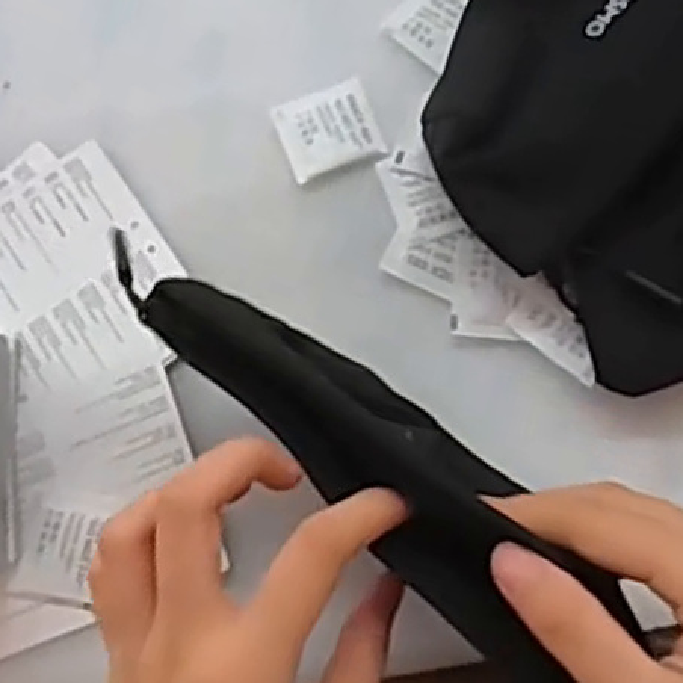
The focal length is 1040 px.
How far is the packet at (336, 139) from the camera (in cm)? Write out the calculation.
Opposite edges: (281, 148), (374, 113)
True size ≈ 4.2 cm
Size in the image = √((374 − 281)² + (148 − 113)²) = 99 px
Distance = focal length × true size ÷ size in the image = 1040 × 4.2 ÷ 99 = 44.1 cm
